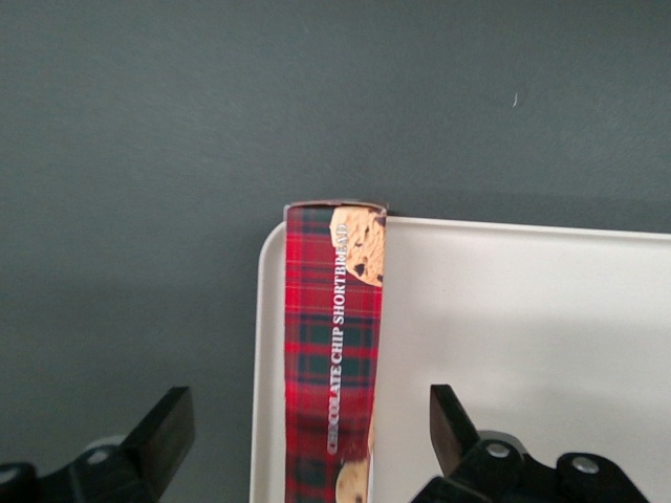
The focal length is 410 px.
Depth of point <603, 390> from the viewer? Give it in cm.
23.6 centimetres
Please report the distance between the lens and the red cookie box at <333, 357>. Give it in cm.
15.2 centimetres
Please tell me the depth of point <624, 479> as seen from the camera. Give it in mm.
91 millimetres
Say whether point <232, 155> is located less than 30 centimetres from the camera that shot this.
yes
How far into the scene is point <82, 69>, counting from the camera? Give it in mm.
249 millimetres
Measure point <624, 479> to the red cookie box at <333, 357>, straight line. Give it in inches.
3.6 inches
